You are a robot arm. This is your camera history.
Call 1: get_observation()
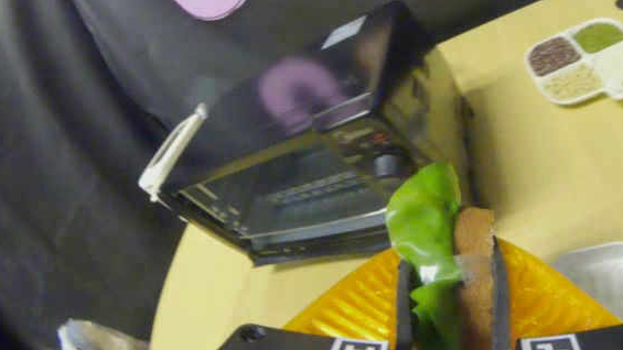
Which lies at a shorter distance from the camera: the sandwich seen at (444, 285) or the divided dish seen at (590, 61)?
The sandwich

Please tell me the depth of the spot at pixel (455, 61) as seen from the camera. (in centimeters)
Approx. 53.4 centimeters

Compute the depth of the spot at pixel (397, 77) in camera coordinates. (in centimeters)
Approx. 27.0 centimeters

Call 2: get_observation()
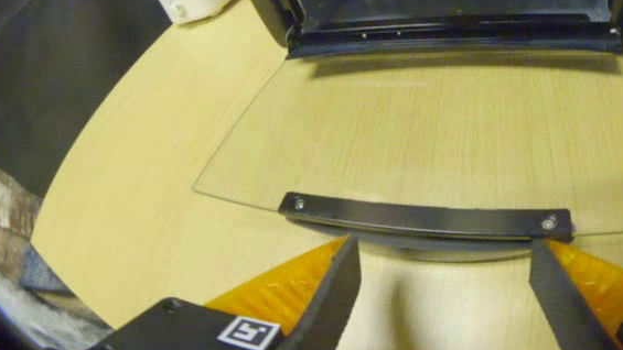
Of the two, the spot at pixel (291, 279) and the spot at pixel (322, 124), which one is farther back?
The spot at pixel (322, 124)

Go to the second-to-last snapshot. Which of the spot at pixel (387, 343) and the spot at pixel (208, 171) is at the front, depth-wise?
The spot at pixel (387, 343)

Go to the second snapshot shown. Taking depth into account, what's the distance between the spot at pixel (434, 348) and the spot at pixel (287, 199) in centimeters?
Approx. 12.0 centimeters

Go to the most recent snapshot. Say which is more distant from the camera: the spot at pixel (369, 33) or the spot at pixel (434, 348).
The spot at pixel (369, 33)

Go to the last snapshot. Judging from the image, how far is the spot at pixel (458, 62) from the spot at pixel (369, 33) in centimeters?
Approx. 7.3 centimeters

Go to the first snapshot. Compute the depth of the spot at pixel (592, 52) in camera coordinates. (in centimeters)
Approx. 32.2 centimeters

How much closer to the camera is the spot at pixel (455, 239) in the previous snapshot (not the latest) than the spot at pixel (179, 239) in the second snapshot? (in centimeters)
14.5 centimeters

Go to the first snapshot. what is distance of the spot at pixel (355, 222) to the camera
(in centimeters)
Approx. 41.4 centimeters

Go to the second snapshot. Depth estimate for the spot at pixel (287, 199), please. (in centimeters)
Approx. 21.2 centimeters

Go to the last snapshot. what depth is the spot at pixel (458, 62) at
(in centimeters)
Approx. 23.5 centimeters

